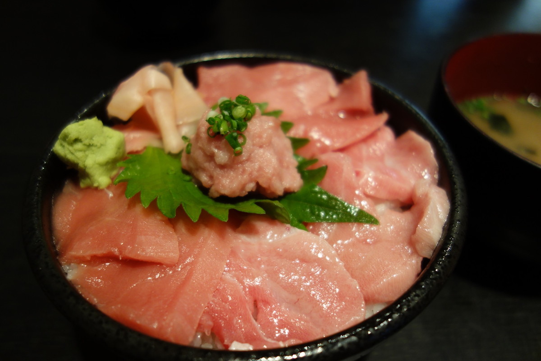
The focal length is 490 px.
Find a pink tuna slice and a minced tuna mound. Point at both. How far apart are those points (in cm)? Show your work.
Pink tuna slice: at (161, 284), depth ~ 15.7 cm
Minced tuna mound: at (246, 167), depth ~ 16.9 cm
Gap across the image ~ 4.7 cm
Depth gap = 16.9 - 15.7 = 1.2 cm
Distance = sqrt(gap across the image**2 + depth gap**2) = sqrt(4.7**2 + 1.2**2) = 4.9 cm
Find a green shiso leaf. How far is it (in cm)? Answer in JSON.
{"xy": [173, 187], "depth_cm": 17.8}
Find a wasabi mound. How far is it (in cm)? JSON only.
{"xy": [91, 151], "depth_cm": 18.0}
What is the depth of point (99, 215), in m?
0.176
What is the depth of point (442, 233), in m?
0.171
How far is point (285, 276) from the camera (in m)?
0.168
